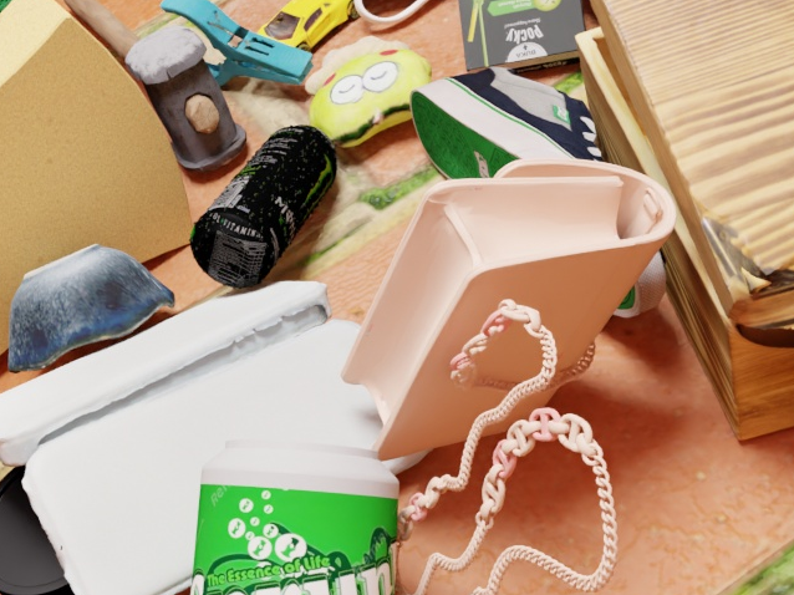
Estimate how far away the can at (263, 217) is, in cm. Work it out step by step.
Opposite edges: (327, 136), (208, 276)
True span ≈ 11.5 cm
Apparent span = sqrt((327 - 208)^2 + (276 - 136)^2) = 184 px
Focal length ≈ 1140 px
Distance from the camera = focal length * true span / apparent span = 1140 * 11.5 / 184 = 71.2 cm
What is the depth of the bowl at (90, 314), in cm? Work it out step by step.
Opposite edges: (7, 359), (173, 293)
True span ≈ 10.9 cm
Apparent span = sqrt((173 - 7)^2 + (359 - 293)^2) = 179 px
Distance from the camera = focal length * true span / apparent span = 1140 * 10.9 / 179 = 69.4 cm
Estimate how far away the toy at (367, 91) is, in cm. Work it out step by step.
Opposite edges: (310, 123), (430, 64)
True span ≈ 9.3 cm
Apparent span = sqrt((430 - 310)^2 + (123 - 64)^2) = 134 px
Distance from the camera = focal length * true span / apparent span = 1140 * 9.3 / 134 = 79.1 cm
